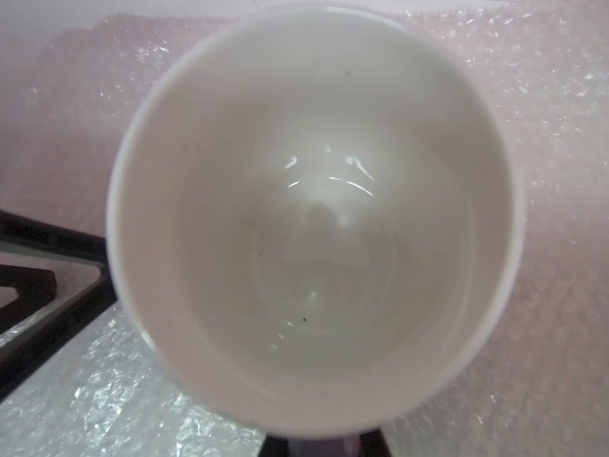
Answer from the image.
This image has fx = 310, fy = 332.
### I need the actual distance from pixel column 595, row 342 to pixel column 61, row 160, not the on-screen one.
0.306m

### In terms of distance from the camera, by what margin does pixel column 61, row 160 exceed pixel column 120, row 424?
0.043m

### Using depth, how far is pixel column 120, row 424 from pixel column 504, row 40?
0.294m

### Which one is farther, camera-wise: pixel column 504, row 40 or pixel column 164, row 6?
pixel column 164, row 6

### Ranking pixel column 97, row 95 and pixel column 581, row 269 by distance from the camera, which comes out farther?
pixel column 97, row 95

### Roughly how far is pixel column 581, row 269 from pixel column 97, row 95 in the actual scene?
0.298m

